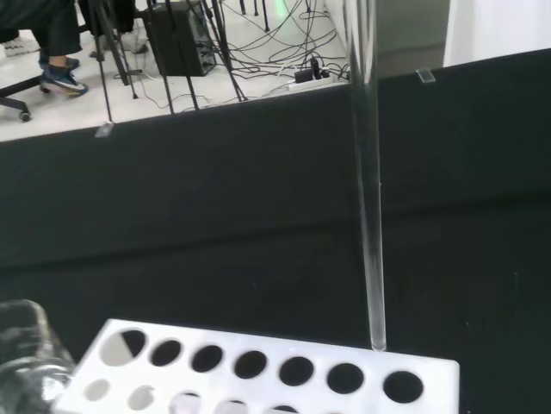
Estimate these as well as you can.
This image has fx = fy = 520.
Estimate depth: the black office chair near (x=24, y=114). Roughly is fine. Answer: It's about 114 inches away.
